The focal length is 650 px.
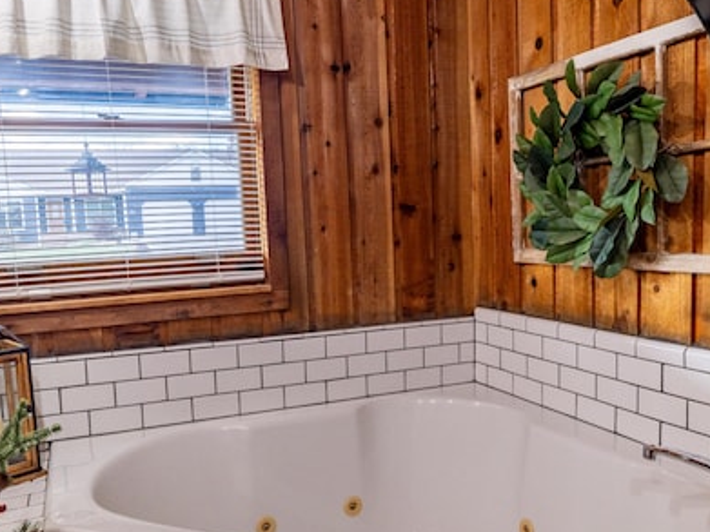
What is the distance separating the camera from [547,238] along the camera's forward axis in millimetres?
1921

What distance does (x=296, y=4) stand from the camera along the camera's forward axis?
7.32ft

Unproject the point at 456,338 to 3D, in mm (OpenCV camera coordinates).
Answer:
(381, 275, 2444)

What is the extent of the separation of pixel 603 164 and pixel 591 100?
7.9 inches

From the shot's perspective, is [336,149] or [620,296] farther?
[336,149]

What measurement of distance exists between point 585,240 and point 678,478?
656 mm

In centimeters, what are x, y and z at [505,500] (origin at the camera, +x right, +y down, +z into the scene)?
(48, 75, 206)

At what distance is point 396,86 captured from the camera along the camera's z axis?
7.75 ft

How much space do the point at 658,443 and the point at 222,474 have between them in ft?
4.18

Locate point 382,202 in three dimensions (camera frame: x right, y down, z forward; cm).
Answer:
(10, -23, 236)

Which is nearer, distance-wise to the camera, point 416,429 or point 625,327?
point 625,327

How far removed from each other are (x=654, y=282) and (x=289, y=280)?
115 cm

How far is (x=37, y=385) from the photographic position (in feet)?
6.43

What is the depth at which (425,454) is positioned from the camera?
7.34 ft

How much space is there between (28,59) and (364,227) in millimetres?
1167

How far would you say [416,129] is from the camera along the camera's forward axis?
2.40m

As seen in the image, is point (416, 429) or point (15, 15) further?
point (416, 429)

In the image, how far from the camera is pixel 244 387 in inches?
85.6

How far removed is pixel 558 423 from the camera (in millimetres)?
1982

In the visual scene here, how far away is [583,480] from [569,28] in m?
1.31

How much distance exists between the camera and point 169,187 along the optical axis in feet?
6.96
